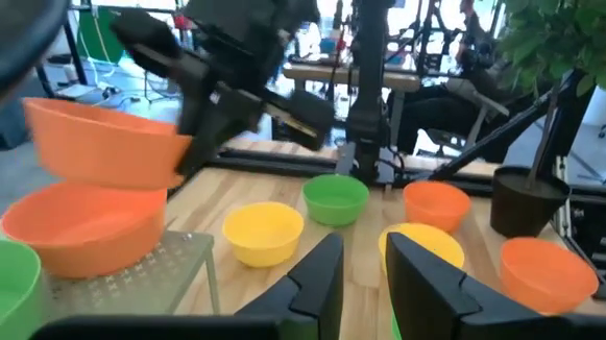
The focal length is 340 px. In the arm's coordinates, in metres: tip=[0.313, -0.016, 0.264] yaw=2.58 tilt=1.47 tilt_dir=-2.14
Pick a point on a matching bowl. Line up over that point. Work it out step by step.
Matching bowl: pixel (77, 226)
Where the gripper would land: below the image
Error right in the image ≈ -0.247 m
Error up in the image ≈ 0.172 m
Image right, in the arm's axes = (cos(yaw), sin(yaw)) = (cos(2.58), sin(2.58)) = (-0.846, 0.533)
Image up, in the arm's axes = (-sin(yaw), cos(yaw)) = (-0.533, -0.846)
Move = error right * image right + error up * image up = -0.247 * (-0.846, 0.533) + 0.172 * (-0.533, -0.846) = (0.117, -0.277) m
Goal = tip + move = (0.313, -0.016) + (0.117, -0.277) = (0.430, -0.293) m
Length of the move = sqrt(0.117^2 + (-0.277)^2) = 0.301 m
Already lined up (within 0.02 m)? 0.301 >= 0.02, so no
